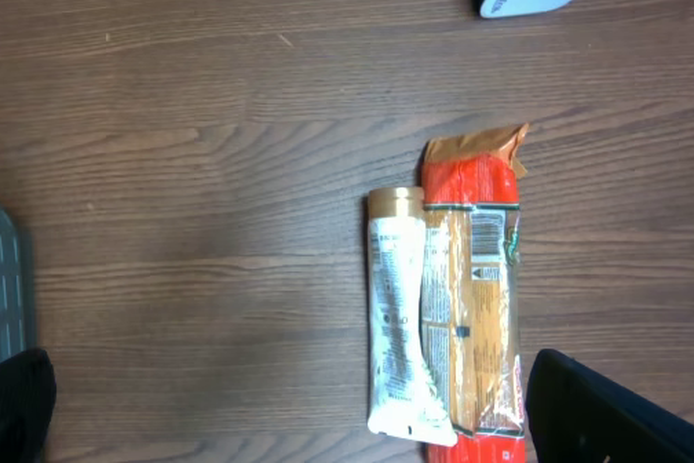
Input: Robot, how far forward along the approach axis is the orange package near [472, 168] from your fingertips? Round it. Don't use digits.
Output: Twenty-eight centimetres
Input: The orange package is on the left or the right of the end effector?
Output: Right
